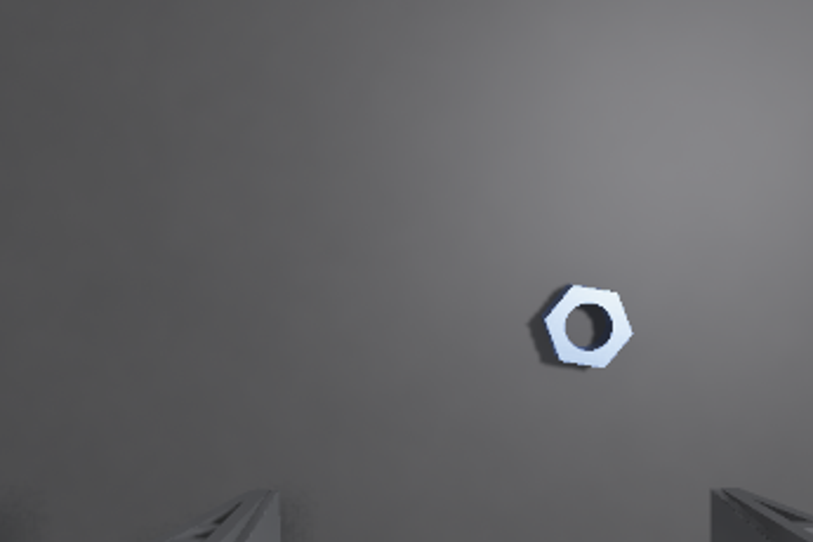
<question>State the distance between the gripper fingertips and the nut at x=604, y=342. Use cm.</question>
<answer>22.7</answer>
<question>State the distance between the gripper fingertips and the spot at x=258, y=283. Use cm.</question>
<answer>25.1</answer>
